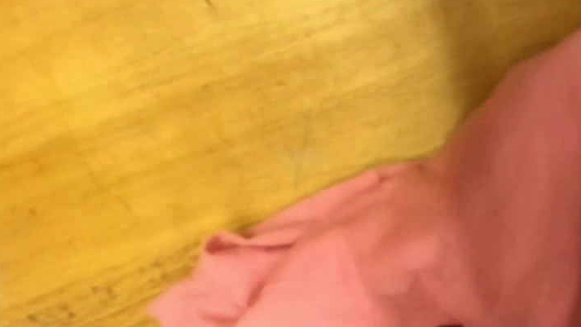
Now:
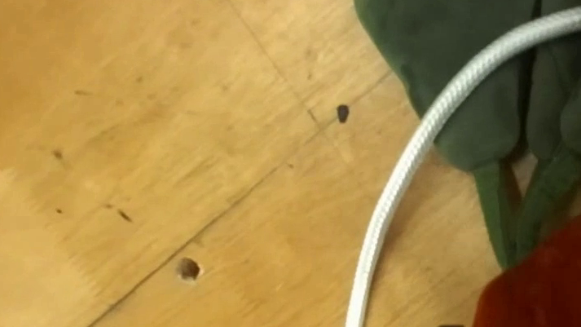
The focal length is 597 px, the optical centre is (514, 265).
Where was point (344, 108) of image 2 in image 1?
out of view
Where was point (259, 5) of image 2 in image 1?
out of view
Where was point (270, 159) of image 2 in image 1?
out of view
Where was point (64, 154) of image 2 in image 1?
out of view
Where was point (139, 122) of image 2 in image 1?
out of view
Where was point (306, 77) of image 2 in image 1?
out of view
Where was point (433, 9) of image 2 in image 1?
out of view
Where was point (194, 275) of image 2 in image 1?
out of view
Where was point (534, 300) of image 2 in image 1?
out of view
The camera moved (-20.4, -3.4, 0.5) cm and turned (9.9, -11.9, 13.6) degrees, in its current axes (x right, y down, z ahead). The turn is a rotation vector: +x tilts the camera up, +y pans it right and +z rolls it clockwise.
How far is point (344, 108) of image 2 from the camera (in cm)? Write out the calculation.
Same point in image 1: out of view, so can't triangulate
Depth ≈ 21.7 cm
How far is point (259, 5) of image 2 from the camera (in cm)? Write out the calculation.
Same point in image 1: out of view, so can't triangulate
Depth ≈ 21.6 cm
